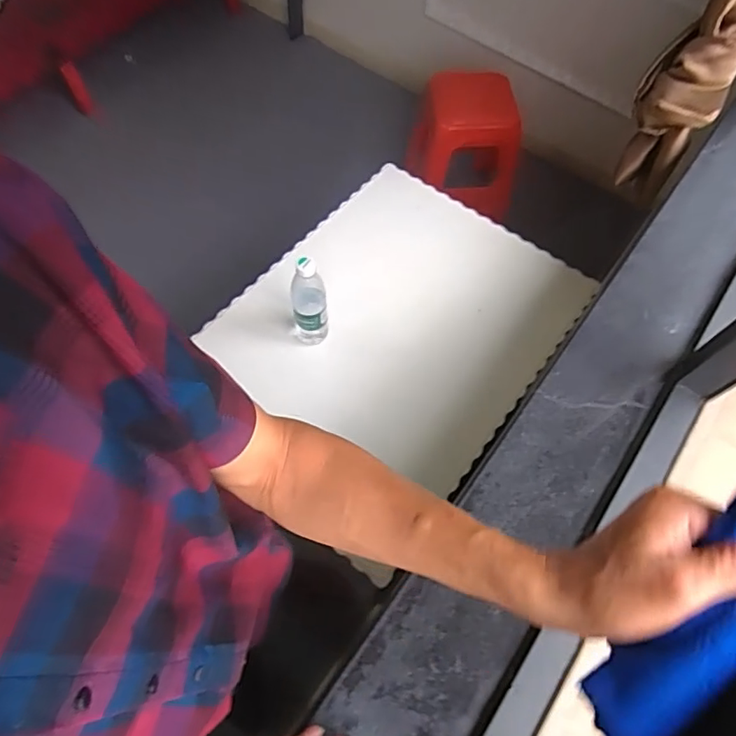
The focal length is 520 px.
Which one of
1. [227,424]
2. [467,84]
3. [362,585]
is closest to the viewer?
[227,424]

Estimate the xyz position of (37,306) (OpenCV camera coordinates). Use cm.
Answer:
(-15.5, -2.9, 24.6)

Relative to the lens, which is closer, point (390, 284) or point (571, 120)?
point (390, 284)

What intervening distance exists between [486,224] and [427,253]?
151 mm

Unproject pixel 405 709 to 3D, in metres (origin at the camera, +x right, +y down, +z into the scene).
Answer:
(0.038, 0.346, 0.530)

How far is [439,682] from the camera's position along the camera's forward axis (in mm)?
541

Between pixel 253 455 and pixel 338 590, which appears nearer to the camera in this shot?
pixel 253 455

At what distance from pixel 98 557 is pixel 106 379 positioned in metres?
0.092

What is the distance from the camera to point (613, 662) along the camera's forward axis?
0.879ft

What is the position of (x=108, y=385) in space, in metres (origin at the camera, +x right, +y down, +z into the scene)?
(-0.140, 0.010, 0.283)

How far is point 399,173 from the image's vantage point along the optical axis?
1.276m

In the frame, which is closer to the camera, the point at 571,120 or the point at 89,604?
the point at 89,604

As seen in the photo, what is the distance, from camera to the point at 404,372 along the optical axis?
46.22 inches

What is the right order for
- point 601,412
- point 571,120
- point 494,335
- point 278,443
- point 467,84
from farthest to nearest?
point 571,120
point 467,84
point 494,335
point 601,412
point 278,443

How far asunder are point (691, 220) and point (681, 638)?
771 millimetres

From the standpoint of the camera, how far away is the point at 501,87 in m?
1.587

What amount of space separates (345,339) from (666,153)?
0.734m

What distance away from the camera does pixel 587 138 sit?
73.38 inches

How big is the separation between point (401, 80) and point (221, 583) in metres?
2.541

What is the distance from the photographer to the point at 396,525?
0.363 metres

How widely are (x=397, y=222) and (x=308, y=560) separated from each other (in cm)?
88.7

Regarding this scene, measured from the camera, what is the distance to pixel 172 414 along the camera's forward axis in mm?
303

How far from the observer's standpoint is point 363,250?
1.196 metres
